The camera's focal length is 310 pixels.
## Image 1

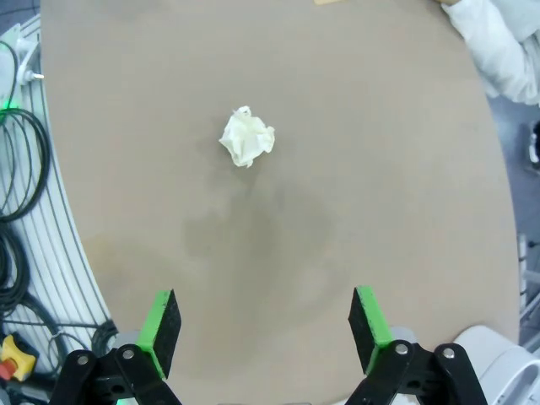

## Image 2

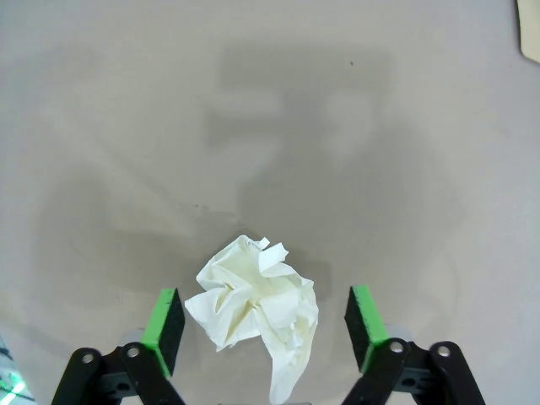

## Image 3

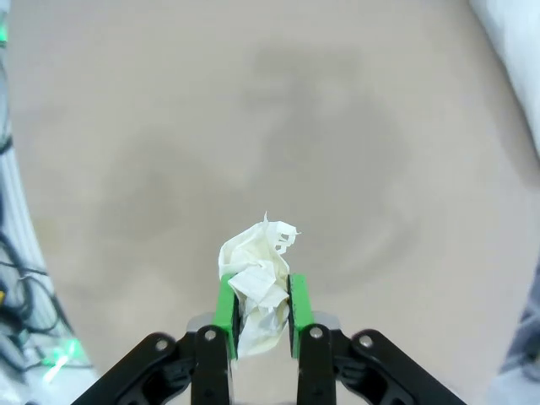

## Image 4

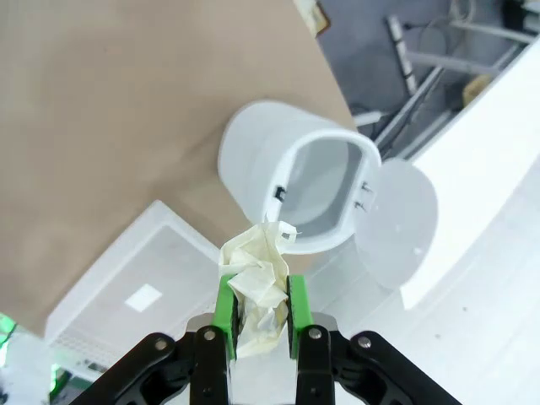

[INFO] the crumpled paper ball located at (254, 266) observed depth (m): 0.13
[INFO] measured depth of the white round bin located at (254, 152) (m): 0.29
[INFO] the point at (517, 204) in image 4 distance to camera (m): 1.30
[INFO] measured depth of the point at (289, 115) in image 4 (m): 0.29
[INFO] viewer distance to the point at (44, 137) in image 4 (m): 0.26
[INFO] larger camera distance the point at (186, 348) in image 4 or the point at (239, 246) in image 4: point at (239, 246) in image 4
